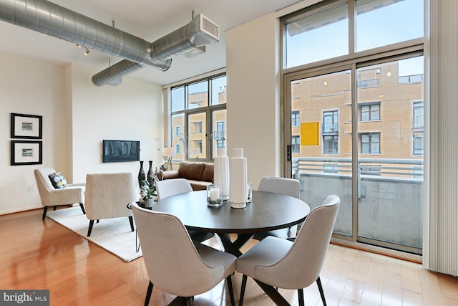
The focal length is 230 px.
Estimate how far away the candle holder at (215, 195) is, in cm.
178.9
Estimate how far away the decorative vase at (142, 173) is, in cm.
343.8
